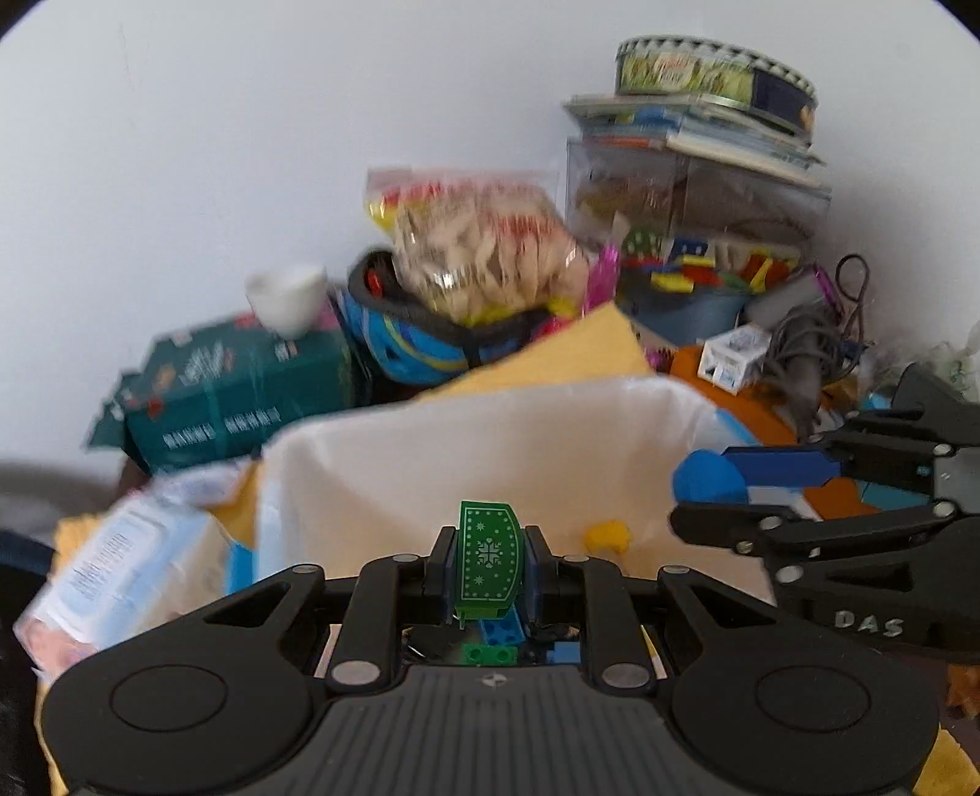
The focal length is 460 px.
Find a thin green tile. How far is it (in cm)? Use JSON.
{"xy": [488, 561], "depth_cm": 13.4}
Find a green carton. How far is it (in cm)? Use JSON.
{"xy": [226, 392], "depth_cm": 40.3}
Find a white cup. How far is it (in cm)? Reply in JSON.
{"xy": [287, 297], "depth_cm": 43.4}
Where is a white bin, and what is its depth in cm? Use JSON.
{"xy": [490, 453], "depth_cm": 28.9}
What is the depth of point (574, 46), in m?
0.480
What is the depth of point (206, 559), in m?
0.241
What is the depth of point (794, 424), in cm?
35.2
